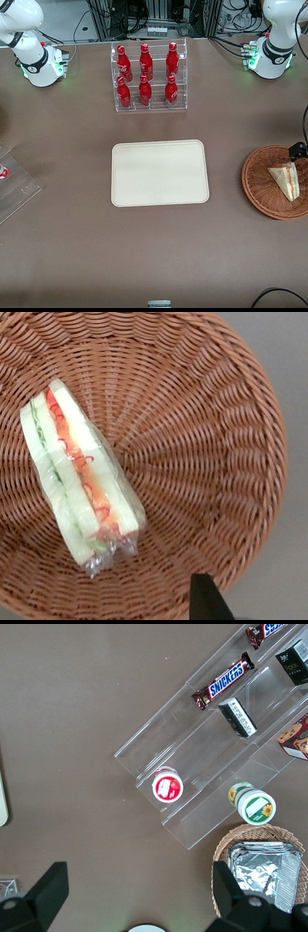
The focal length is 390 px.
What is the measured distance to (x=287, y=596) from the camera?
0.409 m

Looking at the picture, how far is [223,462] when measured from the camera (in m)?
0.360

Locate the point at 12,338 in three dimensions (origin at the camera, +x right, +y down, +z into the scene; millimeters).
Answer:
(-111, -100, 290)

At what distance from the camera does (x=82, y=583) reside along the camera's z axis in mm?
358

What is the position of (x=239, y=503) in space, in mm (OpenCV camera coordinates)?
(73, 33, 346)

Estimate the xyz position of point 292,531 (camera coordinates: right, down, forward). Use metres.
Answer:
(0.134, 0.064, 0.397)

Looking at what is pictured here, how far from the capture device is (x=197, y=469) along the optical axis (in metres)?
0.358

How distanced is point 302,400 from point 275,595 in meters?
0.195

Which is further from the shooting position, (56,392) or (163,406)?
(163,406)

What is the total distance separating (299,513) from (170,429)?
0.157 meters

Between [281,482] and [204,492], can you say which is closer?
[281,482]

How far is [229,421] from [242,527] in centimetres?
9.2

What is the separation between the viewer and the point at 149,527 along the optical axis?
0.362m

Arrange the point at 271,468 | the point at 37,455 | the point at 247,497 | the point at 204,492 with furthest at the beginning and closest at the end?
the point at 204,492, the point at 247,497, the point at 271,468, the point at 37,455

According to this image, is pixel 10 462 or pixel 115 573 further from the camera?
pixel 115 573

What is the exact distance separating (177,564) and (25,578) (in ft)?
0.455

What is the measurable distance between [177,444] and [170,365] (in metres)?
0.069

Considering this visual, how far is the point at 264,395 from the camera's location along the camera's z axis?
0.308 meters

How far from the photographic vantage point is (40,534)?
35.3cm

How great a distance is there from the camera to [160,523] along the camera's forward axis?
363mm

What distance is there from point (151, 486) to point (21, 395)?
5.60 inches

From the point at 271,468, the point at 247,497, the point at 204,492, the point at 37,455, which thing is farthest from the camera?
the point at 204,492

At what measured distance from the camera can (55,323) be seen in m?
0.298
